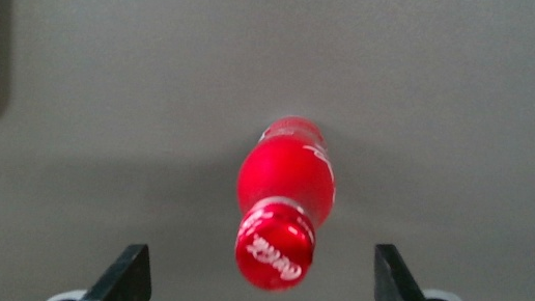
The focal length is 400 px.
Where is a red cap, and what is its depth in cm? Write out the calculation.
Pixel: (276, 234)
Opposite edges: (268, 290), (281, 199)
Apparent size = √((281 − 268)² + (290 − 199)²) = 92 px
Real size ≈ 2.9 cm
Distance = focal length × real size ÷ apparent size = 400 × 2.9 ÷ 92 = 12.6 cm
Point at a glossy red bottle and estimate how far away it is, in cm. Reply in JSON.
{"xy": [285, 190], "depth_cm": 15.0}
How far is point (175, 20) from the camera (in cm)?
30.9
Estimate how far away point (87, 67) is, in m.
0.316
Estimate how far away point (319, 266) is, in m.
0.325
